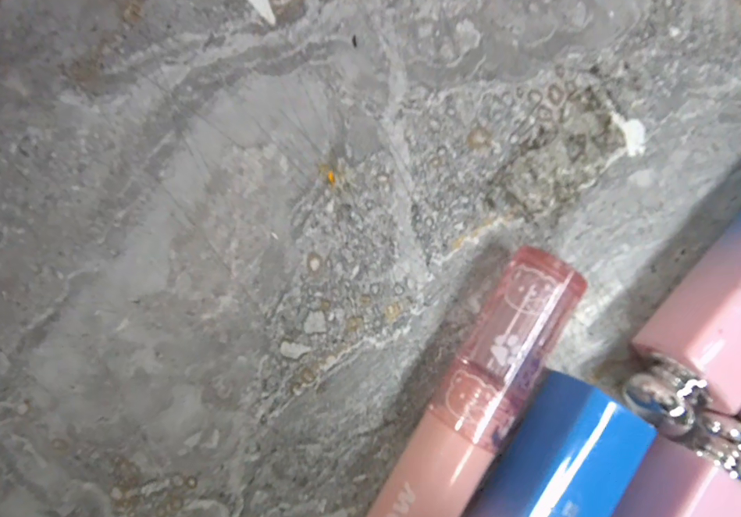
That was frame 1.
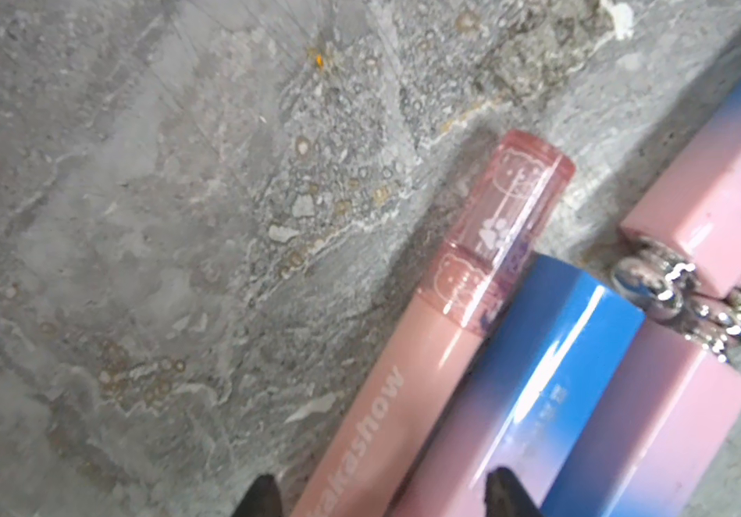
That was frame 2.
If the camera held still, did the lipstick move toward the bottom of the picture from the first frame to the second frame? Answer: No.
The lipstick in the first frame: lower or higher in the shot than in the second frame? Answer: Lower.
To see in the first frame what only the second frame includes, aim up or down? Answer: Down.
